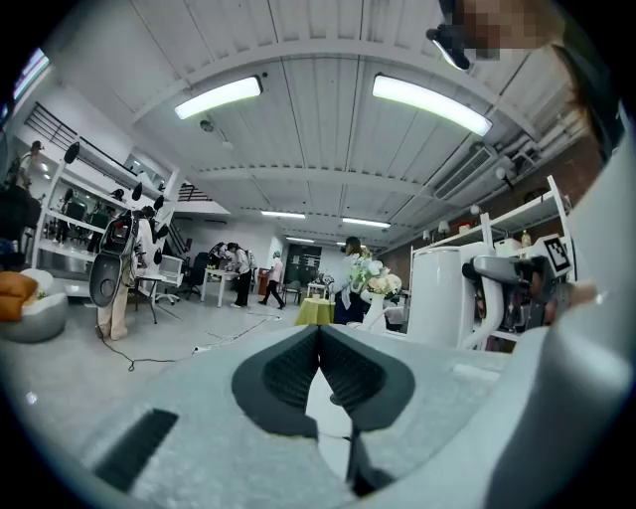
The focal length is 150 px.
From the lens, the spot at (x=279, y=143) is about 2.0 meters away.
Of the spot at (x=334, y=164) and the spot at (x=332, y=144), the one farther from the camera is the spot at (x=334, y=164).
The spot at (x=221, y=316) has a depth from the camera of 2.3 meters.
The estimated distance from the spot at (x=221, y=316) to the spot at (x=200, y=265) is 1.5 meters.
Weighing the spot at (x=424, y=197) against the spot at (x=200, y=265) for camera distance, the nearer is the spot at (x=424, y=197).
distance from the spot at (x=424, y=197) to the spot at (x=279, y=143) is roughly 2.7 meters
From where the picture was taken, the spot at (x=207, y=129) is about 1.3 meters away.
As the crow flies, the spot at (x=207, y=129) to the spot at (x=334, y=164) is 2.0 meters.
